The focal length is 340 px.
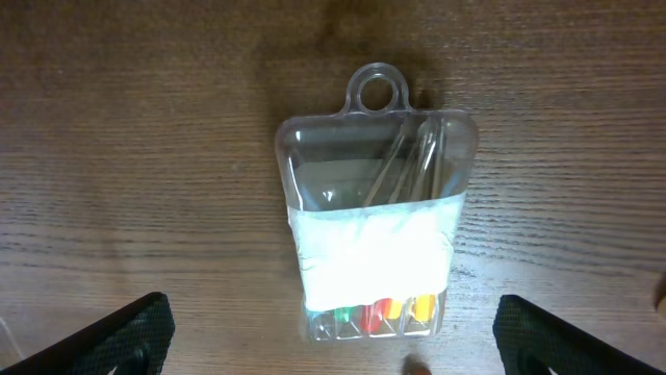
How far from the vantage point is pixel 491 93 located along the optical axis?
0.14 m

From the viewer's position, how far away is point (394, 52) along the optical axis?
5.15 inches

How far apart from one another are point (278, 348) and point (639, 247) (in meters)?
0.20

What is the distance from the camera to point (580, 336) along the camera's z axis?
0.07m

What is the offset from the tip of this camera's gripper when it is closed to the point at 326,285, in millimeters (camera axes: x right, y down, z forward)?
(-1, 4, 38)

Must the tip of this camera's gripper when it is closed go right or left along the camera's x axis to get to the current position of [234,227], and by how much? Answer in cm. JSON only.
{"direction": "left", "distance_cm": 4.8}

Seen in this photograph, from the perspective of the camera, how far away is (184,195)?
163 mm

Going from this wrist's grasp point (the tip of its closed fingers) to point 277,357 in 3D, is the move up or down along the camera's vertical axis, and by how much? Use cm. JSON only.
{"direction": "down", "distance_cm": 7.1}

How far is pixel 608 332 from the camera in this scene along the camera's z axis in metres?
0.18

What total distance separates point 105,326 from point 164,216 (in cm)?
10.4

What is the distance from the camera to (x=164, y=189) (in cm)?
16.2

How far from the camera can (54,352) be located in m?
0.06

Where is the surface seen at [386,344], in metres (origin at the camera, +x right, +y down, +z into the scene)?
(0.033, 0.093, 0.198)

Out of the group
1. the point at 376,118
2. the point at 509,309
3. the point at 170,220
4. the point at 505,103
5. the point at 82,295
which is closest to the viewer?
the point at 509,309

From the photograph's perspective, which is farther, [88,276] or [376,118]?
[88,276]

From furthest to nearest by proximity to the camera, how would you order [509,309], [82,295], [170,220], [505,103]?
[82,295]
[170,220]
[505,103]
[509,309]

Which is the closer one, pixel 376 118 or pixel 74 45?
pixel 376 118

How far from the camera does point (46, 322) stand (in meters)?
0.21

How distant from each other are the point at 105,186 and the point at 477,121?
0.17 metres

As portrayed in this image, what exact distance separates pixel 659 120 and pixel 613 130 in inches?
0.67

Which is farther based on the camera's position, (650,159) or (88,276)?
(88,276)

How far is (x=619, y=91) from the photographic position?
13.3 cm

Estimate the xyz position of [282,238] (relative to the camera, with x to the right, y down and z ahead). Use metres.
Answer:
(-0.024, 0.026, 0.170)

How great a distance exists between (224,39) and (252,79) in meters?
0.02

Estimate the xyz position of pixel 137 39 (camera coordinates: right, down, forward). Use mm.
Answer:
(-77, -59, 134)

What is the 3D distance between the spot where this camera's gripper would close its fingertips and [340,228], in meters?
0.03

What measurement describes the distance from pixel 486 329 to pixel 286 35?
0.603ft
